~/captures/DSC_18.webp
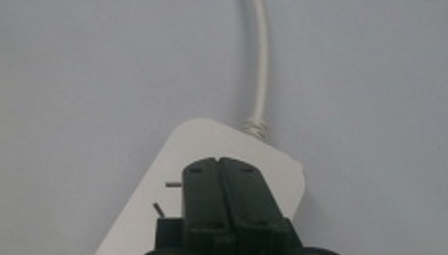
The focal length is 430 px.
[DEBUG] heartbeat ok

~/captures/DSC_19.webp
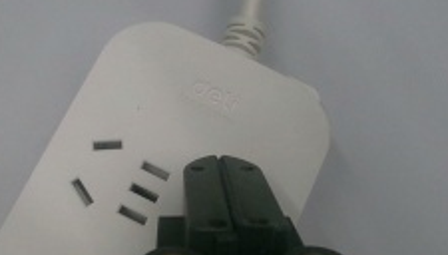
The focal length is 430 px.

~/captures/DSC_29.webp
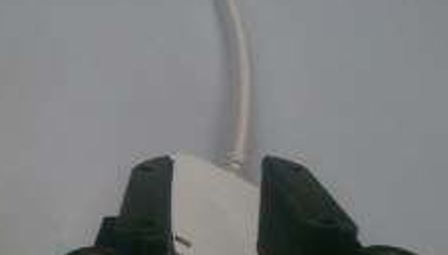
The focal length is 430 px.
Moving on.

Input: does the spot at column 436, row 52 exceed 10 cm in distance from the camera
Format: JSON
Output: {"estimate": true}
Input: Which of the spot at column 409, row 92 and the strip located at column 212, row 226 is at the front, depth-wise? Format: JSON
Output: {"estimate": "strip located at column 212, row 226"}
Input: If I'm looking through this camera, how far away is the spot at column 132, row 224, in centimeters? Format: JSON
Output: {"estimate_cm": 7.3}
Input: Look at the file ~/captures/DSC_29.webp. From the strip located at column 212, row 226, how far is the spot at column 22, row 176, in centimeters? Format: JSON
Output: {"estimate_cm": 10.5}
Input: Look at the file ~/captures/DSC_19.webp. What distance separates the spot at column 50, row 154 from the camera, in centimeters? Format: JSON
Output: {"estimate_cm": 10.9}
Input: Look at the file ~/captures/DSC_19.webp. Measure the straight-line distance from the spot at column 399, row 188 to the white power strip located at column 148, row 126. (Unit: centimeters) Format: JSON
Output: {"estimate_cm": 9.2}
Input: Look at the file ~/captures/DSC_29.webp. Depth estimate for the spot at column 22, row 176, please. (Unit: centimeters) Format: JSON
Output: {"estimate_cm": 21.5}
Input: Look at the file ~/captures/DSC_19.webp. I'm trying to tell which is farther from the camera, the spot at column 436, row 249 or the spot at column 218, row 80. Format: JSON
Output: {"estimate": "spot at column 436, row 249"}
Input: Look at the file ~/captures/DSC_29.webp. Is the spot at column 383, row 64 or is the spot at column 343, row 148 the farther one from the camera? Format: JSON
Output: {"estimate": "spot at column 383, row 64"}
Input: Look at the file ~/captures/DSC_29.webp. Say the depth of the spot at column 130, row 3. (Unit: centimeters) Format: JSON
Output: {"estimate_cm": 29.0}
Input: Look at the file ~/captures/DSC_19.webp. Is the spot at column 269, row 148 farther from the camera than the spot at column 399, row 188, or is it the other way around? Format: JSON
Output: {"estimate": "spot at column 399, row 188"}
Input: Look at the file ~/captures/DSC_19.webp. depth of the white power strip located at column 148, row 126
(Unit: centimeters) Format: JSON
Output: {"estimate_cm": 11.5}
